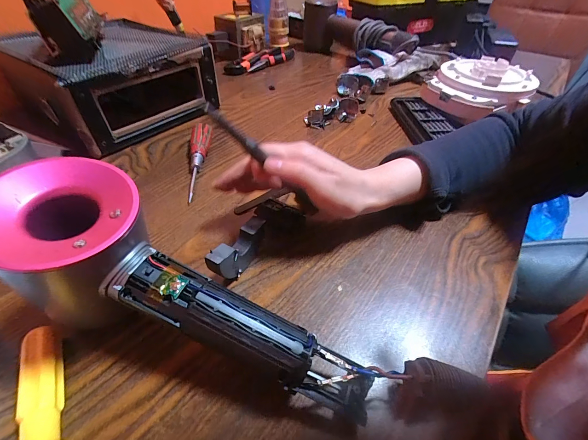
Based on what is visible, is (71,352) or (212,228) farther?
(212,228)

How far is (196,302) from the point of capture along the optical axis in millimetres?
164

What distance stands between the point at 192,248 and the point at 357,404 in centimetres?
18.3

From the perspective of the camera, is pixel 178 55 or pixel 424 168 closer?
pixel 424 168

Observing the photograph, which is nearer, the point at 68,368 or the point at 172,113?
the point at 68,368

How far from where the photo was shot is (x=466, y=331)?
0.216m

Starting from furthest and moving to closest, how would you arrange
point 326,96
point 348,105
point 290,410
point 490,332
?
1. point 326,96
2. point 348,105
3. point 490,332
4. point 290,410

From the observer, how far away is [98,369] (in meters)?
0.192

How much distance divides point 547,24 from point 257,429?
4.929 ft

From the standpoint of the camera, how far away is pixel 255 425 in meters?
0.173

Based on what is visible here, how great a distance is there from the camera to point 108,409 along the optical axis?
17.6 cm

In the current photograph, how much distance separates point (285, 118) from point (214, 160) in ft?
0.515

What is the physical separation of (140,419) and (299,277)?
14.1 cm

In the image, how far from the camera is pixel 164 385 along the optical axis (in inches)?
7.35

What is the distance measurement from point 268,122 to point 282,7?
413 millimetres

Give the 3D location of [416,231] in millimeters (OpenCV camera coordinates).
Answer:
(123, 12, 289)

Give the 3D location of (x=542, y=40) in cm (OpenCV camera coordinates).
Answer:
(89.9, -65.1, 103.9)

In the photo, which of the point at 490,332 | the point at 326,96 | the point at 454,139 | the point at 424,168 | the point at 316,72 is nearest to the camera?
the point at 490,332

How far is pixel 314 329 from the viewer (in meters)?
0.216

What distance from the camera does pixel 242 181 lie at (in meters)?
0.261

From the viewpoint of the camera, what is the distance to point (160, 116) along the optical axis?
15.92 inches

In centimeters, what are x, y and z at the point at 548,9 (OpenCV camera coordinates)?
(90.4, -74.7, 102.1)

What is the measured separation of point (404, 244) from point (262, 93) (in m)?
0.398
